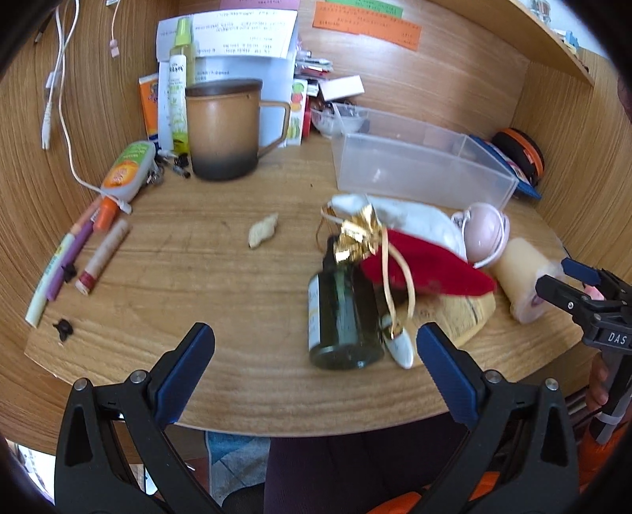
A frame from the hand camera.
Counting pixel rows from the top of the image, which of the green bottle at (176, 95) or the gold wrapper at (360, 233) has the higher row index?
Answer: the gold wrapper
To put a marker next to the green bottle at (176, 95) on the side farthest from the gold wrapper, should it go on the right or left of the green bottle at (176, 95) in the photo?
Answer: left
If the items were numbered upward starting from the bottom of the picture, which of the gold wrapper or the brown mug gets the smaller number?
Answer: the gold wrapper
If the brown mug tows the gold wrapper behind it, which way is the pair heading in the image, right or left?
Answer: left
